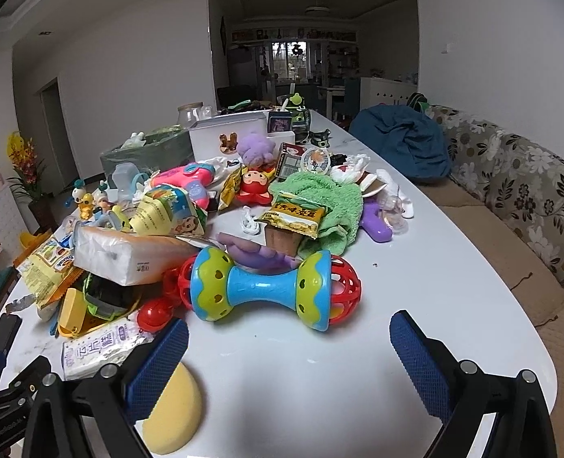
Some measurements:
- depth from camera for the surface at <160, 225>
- 25.1 cm.
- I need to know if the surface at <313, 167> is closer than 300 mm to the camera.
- No.
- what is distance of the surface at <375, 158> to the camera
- 56.5 cm.
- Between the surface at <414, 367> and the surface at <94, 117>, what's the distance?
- 387.4 cm.
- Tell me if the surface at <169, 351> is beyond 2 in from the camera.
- Yes.
